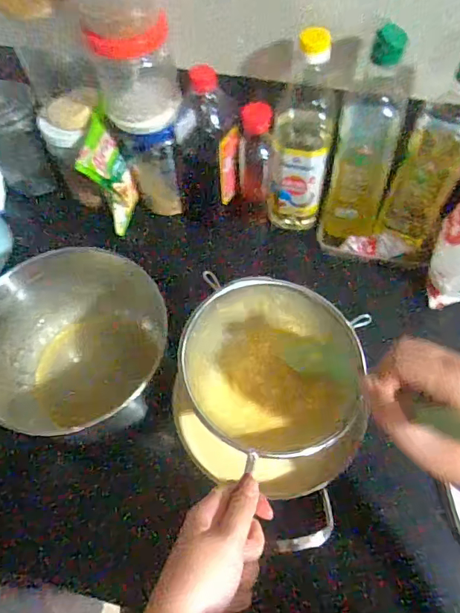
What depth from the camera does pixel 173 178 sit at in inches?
27.77

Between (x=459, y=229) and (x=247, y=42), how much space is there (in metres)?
0.36

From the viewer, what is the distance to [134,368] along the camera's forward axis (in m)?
0.71

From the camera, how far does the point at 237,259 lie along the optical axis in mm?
756

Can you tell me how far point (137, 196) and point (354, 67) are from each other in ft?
1.18

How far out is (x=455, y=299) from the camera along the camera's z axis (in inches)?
24.89

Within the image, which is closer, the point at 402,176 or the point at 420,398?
the point at 420,398

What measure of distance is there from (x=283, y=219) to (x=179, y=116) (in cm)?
21.9

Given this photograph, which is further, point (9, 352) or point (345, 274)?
point (345, 274)

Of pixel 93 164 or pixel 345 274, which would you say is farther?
pixel 345 274

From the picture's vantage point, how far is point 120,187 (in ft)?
2.24

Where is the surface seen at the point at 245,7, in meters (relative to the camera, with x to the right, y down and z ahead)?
(0.019, -0.376, 0.588)

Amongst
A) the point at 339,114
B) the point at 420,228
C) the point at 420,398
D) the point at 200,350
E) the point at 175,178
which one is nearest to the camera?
the point at 420,398

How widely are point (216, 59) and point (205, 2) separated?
0.217 ft

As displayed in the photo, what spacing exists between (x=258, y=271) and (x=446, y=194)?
291 millimetres

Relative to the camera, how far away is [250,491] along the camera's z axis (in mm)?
369

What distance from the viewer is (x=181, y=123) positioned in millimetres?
627

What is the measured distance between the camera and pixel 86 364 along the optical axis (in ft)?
2.22

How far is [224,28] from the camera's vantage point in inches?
23.79

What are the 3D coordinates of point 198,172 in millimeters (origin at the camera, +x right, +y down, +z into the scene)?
(-49, -206, 719)

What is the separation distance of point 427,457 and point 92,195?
1.980 ft

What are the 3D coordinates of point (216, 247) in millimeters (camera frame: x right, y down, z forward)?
(-22, -96, 757)

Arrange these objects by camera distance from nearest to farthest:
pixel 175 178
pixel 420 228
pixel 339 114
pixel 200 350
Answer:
pixel 200 350 → pixel 339 114 → pixel 420 228 → pixel 175 178
